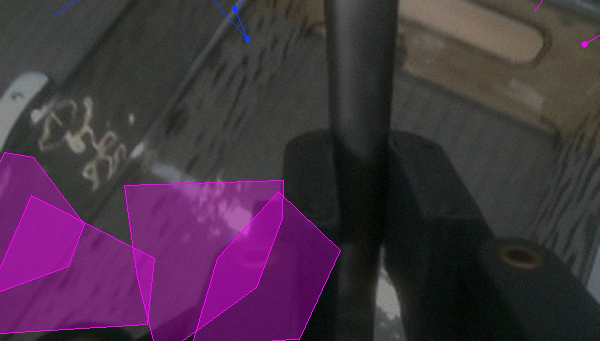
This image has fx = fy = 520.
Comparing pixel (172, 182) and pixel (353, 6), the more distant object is pixel (172, 182).
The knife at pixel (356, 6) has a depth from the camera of 8.4 centimetres.
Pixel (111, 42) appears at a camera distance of 20.8 centimetres.
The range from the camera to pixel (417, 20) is 25.4 centimetres.
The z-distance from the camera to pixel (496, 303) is 6.2 centimetres.
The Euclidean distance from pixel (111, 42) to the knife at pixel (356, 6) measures 15.2 centimetres.
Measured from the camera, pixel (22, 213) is 20.6 centimetres away.
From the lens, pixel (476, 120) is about 27.0 centimetres away.
